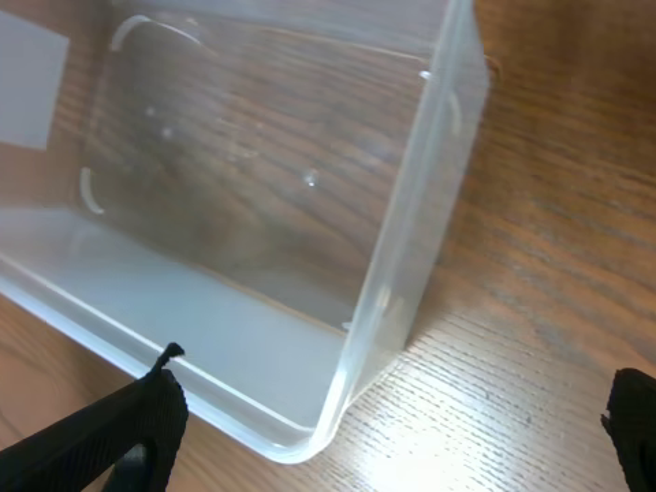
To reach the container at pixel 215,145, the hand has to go left.
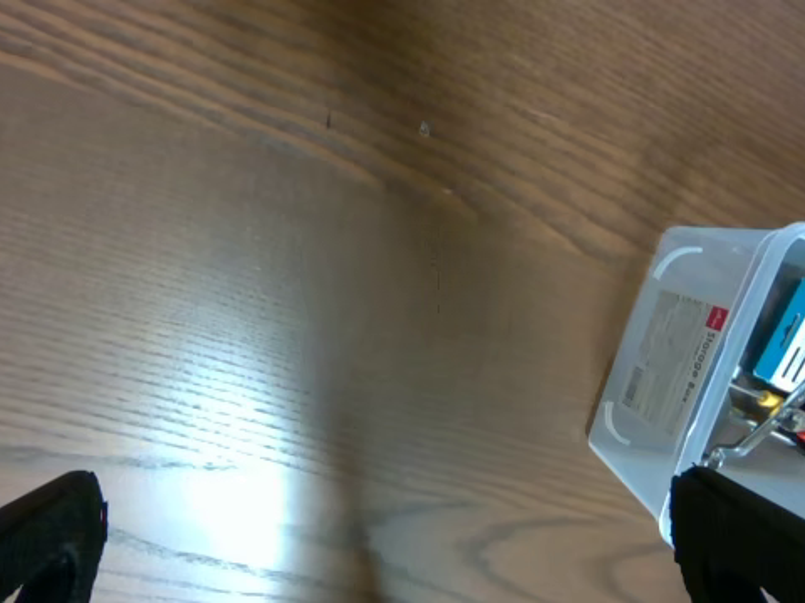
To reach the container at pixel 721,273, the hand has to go right.
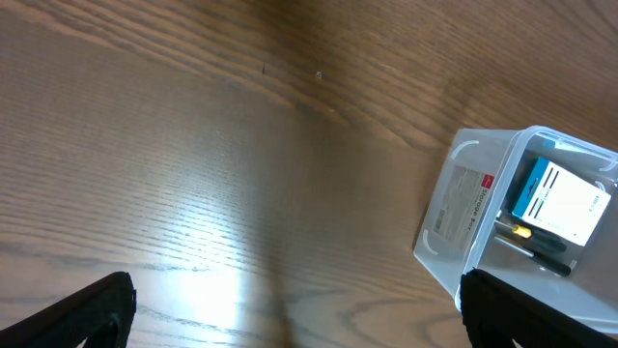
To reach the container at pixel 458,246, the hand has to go right.
